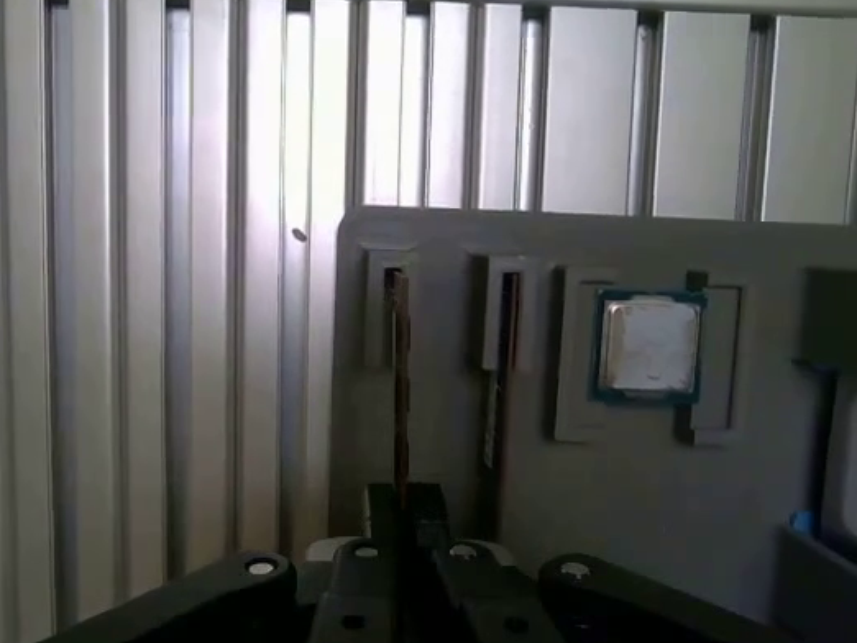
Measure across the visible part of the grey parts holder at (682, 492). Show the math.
True size: about 16.8 cm
Opposite edges: (335, 402), (816, 422)
Size in the image = sqrt((816 - 335)^2 + (422 - 402)^2) = 481 px
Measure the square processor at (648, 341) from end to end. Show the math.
True size: about 3.6 cm
Opposite edges: (644, 400), (652, 292)
Size in the image = sqrt((652 - 644)^2 + (400 - 292)^2) = 108 px
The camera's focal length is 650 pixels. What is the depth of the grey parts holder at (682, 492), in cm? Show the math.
Depth = focal length * true size / size in the image = 650 * 16.8 / 481 = 22.7 cm
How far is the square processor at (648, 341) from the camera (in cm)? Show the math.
Depth = focal length * true size / size in the image = 650 * 3.6 / 108 = 21.7 cm
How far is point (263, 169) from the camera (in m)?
0.217
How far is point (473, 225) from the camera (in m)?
0.214
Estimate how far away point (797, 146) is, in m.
0.221
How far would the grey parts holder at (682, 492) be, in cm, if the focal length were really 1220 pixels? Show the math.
Depth = focal length * true size / size in the image = 1220 * 16.8 / 481 = 42.6 cm
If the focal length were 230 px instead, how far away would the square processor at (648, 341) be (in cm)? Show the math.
Depth = focal length * true size / size in the image = 230 * 3.6 / 108 = 7.7 cm
